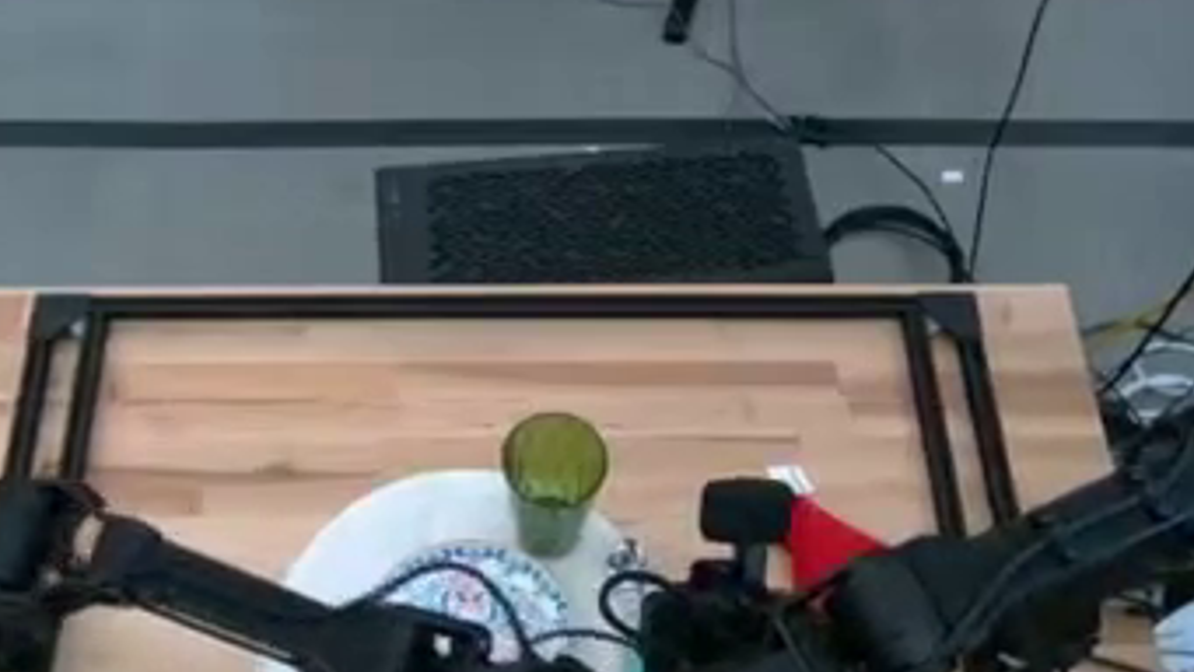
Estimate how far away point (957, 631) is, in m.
0.566
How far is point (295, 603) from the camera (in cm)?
70.9
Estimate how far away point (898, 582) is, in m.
0.575
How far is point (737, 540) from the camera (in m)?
0.717
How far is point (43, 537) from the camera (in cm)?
70.0
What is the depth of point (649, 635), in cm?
68.8
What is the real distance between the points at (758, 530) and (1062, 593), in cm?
29.7
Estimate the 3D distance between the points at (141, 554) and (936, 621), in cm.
44.9
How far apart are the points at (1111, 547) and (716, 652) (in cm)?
22.6
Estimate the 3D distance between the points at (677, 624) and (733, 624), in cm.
3.5
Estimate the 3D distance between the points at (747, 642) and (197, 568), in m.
0.341
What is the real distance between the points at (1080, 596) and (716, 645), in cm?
33.0
